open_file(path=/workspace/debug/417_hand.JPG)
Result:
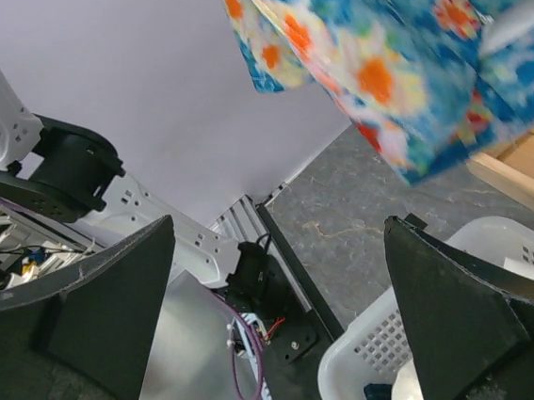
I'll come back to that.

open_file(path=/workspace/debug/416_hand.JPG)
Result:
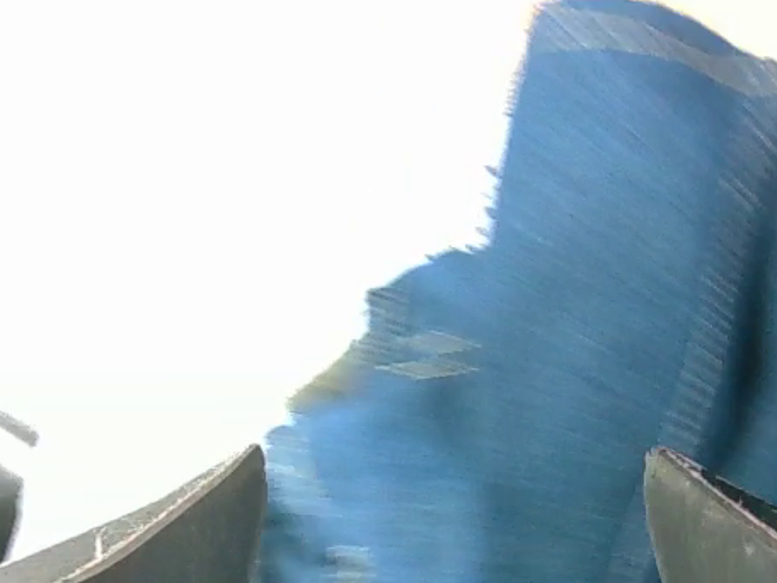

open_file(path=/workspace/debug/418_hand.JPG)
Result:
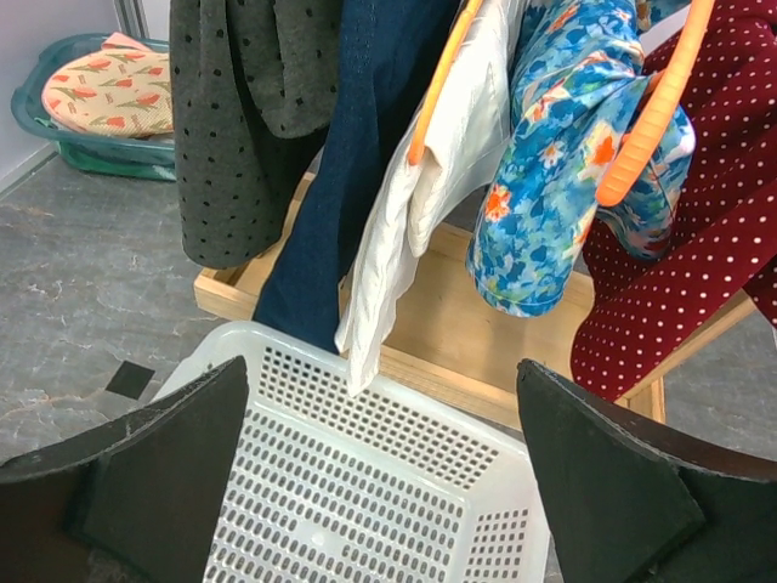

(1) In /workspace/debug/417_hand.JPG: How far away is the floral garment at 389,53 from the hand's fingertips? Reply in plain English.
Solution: The straight-line distance between the gripper tips and the floral garment at 389,53 is 82mm.
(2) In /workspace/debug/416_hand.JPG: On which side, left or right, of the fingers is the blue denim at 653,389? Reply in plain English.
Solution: Compared with the jaws, the blue denim at 653,389 is off to the right.
